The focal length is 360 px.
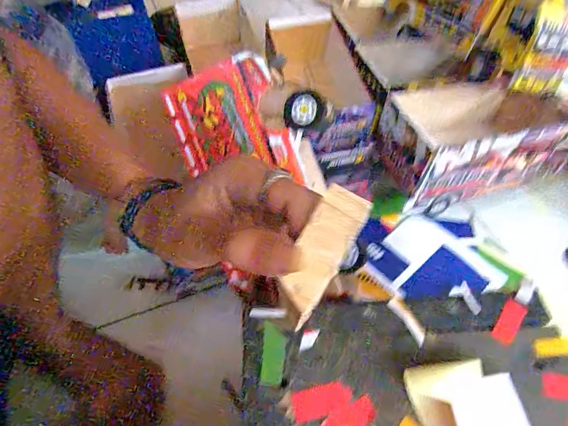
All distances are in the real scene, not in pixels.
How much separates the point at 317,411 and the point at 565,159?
603mm

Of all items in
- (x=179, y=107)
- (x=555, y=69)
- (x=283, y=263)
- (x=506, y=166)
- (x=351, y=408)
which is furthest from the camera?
(x=506, y=166)

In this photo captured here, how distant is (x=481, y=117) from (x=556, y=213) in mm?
203

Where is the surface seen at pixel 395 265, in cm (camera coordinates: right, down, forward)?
(17.9, 8.4, 57.7)

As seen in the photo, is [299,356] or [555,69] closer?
[299,356]

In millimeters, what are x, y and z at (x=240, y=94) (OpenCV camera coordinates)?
(-51, -139, 427)

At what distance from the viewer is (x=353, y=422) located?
0.914 ft

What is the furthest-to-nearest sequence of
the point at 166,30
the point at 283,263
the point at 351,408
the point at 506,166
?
the point at 166,30, the point at 506,166, the point at 351,408, the point at 283,263

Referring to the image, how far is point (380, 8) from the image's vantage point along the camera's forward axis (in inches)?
27.98

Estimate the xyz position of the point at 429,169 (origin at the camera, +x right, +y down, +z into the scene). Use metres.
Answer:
(0.199, -0.060, 0.492)

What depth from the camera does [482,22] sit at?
1.731ft

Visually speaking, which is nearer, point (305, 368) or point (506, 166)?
point (305, 368)

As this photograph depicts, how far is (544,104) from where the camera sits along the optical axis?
21.22 inches

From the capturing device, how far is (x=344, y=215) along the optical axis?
179mm

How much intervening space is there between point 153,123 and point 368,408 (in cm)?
37.9

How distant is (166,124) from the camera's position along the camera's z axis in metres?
0.443

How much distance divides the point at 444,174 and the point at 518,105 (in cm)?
18.2

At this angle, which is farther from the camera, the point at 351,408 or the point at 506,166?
the point at 506,166

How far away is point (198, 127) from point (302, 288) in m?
0.330

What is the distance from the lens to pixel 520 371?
298 mm

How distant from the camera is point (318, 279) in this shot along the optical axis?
0.558 feet

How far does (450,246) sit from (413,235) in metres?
0.060

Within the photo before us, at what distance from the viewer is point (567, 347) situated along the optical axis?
0.993 feet
